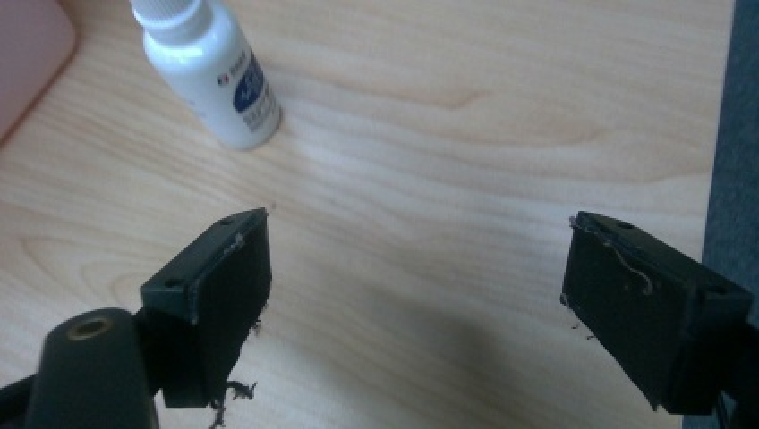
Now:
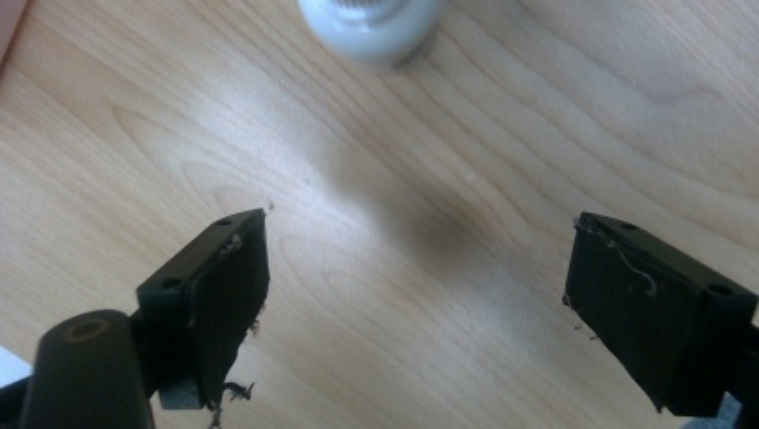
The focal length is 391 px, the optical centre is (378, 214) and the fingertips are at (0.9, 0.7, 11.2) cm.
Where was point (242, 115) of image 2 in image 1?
[140, 210]
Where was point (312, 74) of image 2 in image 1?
[196, 164]
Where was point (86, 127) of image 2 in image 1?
out of view
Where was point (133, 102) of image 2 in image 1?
[42, 229]
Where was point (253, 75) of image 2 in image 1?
[149, 180]
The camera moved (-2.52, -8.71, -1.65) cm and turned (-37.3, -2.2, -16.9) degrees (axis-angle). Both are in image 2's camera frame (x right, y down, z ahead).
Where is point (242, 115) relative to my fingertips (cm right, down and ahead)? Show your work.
Match in image 1: (140, 210)
Lens distortion: small
Corrected for the turn = (140, 210) rotated by (37.3, 2.2, 16.9) degrees = (144, -185)
Shift in y = -185 - 115 = -300 px
Pixels from centre = -185 - 214 = -399 px
Depth = (focal length * move down - pixels from centre * move ahead) / shift = (391 * (-8.71) - (-399) * (-1.65)) / (-300) = (-3405.61 - 658.35) / (-300) = -4063.96 / (-300) = 13.5 cm
Right of the camera = (x - centre x) * depth / focal length = (242 - 378) * 13.5 / 391 = -4.7 cm
Down from the camera = (y - centre y) * depth / focal length = (115 - 214) * 13.5 / 391 = -3.4 cm
Offset = (right, down, depth) - fingertips = (-4.7, -3.4, 13.5) - (0.9, 0.7, 11.2) = (-5.6, -4.1, 2.3) cm
Is that point where the fingertips would close? no
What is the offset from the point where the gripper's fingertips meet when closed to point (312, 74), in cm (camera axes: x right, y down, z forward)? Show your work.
Match in image 1: (196, 164)
Lens distortion: small
Corrected for the turn = (196, 164) rotated by (37.3, 2.2, 16.9) degrees = (217, -248)
Shift in y = -248 - 74 = -322 px
Pixels from centre = -248 - 214 = -462 px
Depth = (focal length * move down - pixels from centre * move ahead) / shift = (391 * (-8.71) - (-462) * (-1.65)) / (-322) = (-3405.61 - 762.3) / (-322) = -4167.91 / (-322) = 12.9 cm
Right of the camera = (x - centre x) * depth / focal length = (312 - 378) * 12.9 / 391 = -2.2 cm
Down from the camera = (y - centre y) * depth / focal length = (74 - 214) * 12.9 / 391 = -4.6 cm
Offset = (right, down, depth) - fingertips = (-2.2, -4.6, 12.9) - (0.9, 0.7, 11.2) = (-3.1, -5.3, 1.7) cm
Is that point where the fingertips would close? no
